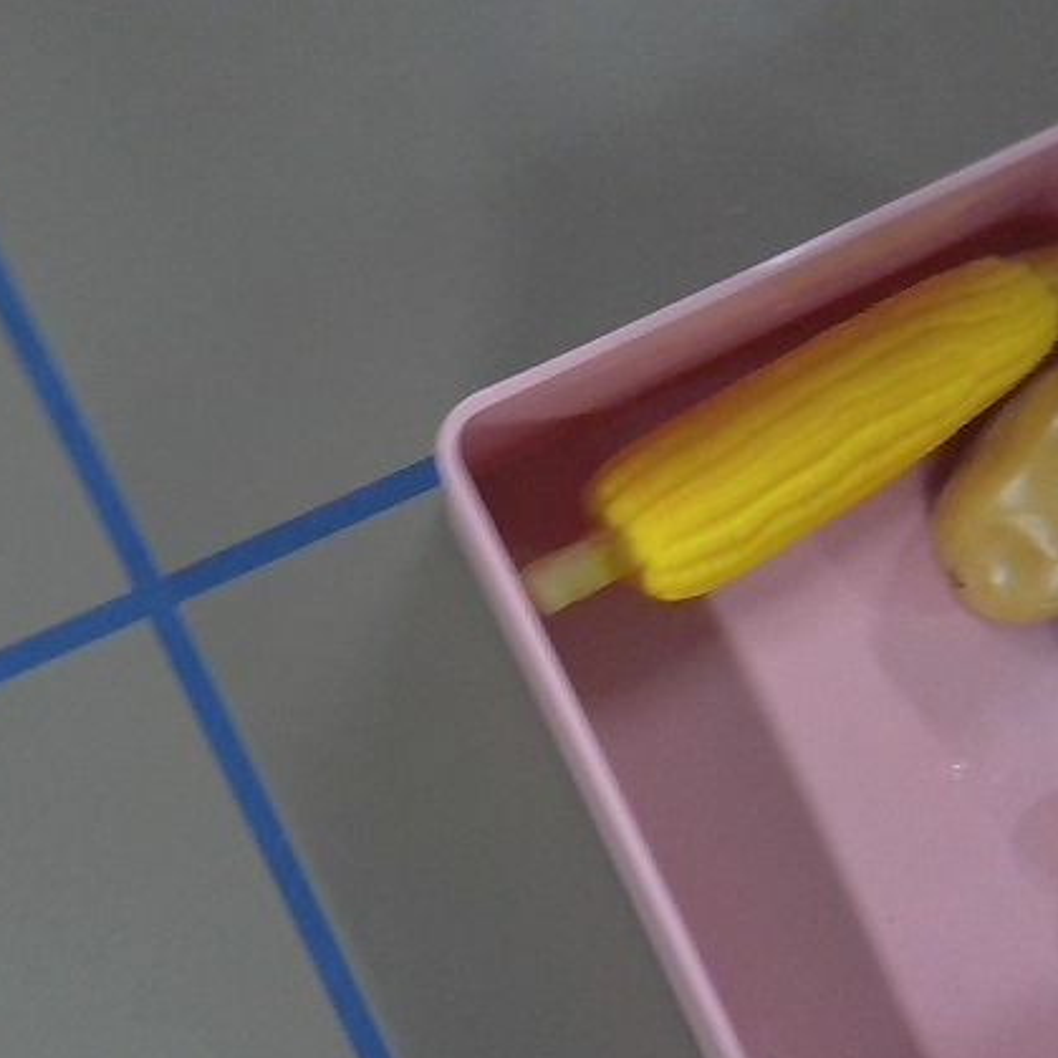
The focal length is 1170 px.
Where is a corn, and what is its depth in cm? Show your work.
Location: (814, 430)
Edge pixels: (779, 358), (861, 498)
Size in the image = √((861 - 779)² + (498 - 358)²) = 162 px
Real size ≈ 4.8 cm
Distance = focal length · real size / size in the image = 1170 · 4.8 / 162 = 34.7 cm
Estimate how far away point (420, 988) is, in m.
0.380
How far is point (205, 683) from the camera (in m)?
0.380
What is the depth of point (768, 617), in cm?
38.2
